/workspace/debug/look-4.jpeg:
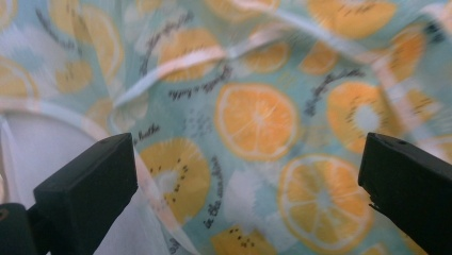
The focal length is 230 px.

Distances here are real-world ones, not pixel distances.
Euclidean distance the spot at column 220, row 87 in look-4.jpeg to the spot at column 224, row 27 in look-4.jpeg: 2 in
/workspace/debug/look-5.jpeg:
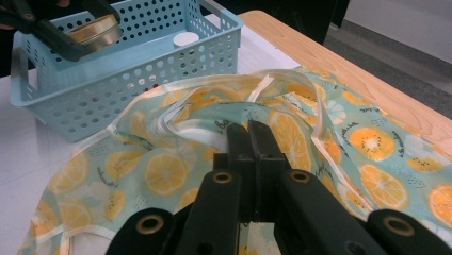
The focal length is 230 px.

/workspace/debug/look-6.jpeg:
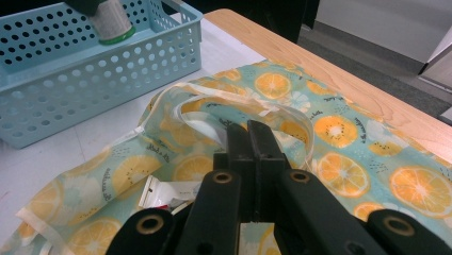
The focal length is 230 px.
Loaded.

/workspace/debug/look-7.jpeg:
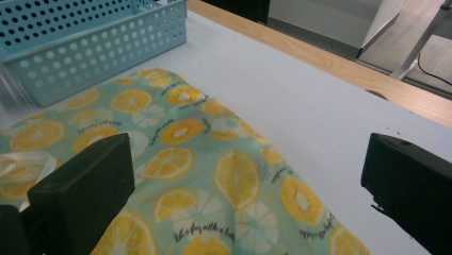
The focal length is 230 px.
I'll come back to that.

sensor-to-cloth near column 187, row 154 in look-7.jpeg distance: 9 in
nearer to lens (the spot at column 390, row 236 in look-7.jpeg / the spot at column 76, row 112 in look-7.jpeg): The spot at column 390, row 236 in look-7.jpeg
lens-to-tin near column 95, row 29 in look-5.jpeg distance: 9 in
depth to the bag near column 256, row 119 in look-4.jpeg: 6 in
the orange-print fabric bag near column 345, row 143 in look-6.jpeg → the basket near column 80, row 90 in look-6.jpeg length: 12 in
